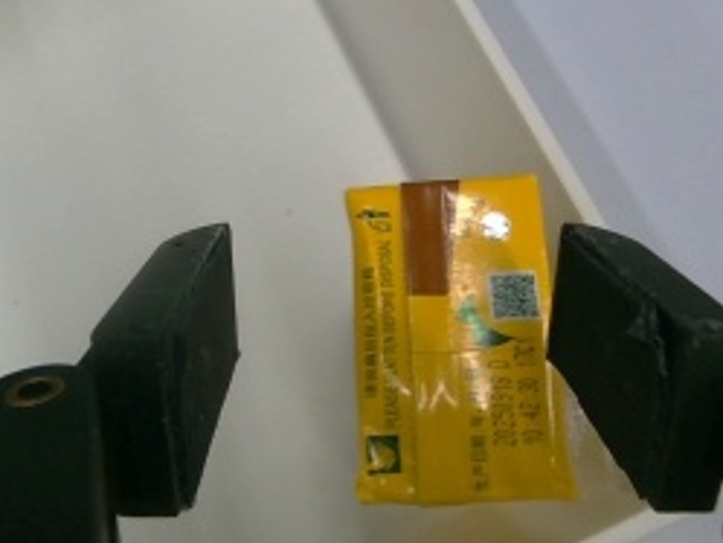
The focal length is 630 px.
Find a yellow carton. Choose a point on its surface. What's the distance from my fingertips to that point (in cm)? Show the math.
Where the fingertips would meet: pixel (408, 289), depth ≈ 11.2 cm
Yellow carton: pixel (460, 390), depth ≈ 11.7 cm
Forward = object depth − fingertip depth = 11.7 − 11.2 = 0.5 cm
Right of the fingertips ≈ 1.0 cm
Down from the fingertips ≈ 1.9 cm
Total distance = √(forward² + right² + down²) = √(0.5² + 1.0² + 1.9²) = 2.2 cm
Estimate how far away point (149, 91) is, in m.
0.260
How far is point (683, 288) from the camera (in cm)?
8.0
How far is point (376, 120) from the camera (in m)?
0.253
